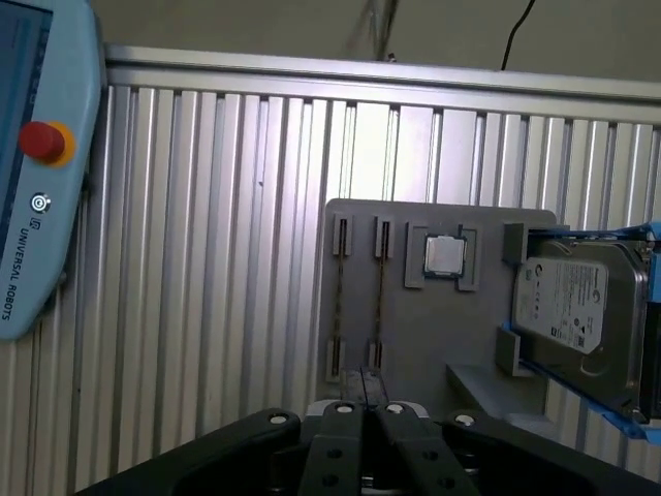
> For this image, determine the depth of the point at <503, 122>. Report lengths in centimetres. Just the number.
36.6
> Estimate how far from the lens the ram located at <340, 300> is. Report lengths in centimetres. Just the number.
36.5
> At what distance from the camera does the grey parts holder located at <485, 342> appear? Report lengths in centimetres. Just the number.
36.6
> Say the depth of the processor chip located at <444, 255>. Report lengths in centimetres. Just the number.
35.2
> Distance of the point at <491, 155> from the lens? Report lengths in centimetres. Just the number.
36.6
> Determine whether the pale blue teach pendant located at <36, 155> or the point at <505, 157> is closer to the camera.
pale blue teach pendant located at <36, 155>
